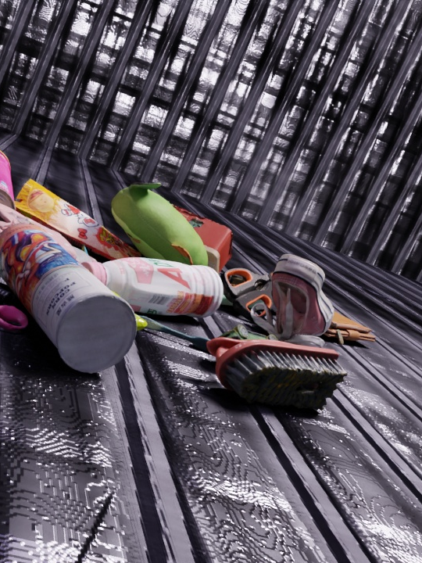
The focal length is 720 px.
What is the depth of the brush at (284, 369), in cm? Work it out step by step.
Edge pixels: (215, 366), (343, 380)
Real span across the view ≈ 12.8 cm
Span in pixels = sqrt((343 - 215)^2 + (380 - 366)^2) = 129 px
Depth = focal length * real span / span in pixels = 720 * 12.8 / 129 = 71.4 cm
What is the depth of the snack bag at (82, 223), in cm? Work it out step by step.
Edge pixels: (23, 184), (137, 256)
Real span across the view ≈ 20.3 cm
Span in pixels = sqrt((137 - 23)^2 + (256 - 184)^2) = 135 px
Depth = focal length * real span / span in pixels = 720 * 20.3 / 135 = 108.3 cm
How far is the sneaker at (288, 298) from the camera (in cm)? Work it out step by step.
Edge pixels: (310, 261), (281, 340)
Real span across the view ≈ 11.6 cm
Span in pixels = sqrt((310 - 281)^2 + (340 - 261)^2) = 84 px
Depth = focal length * real span / span in pixels = 720 * 11.6 / 84 = 99.4 cm
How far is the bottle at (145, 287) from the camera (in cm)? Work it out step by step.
Edge pixels: (83, 264), (221, 279)
Real span across the view ≈ 16.7 cm
Span in pixels = sqrt((221 - 83)^2 + (279 - 264)^2) = 139 px
Depth = focal length * real span / span in pixels = 720 * 16.7 / 139 = 86.5 cm
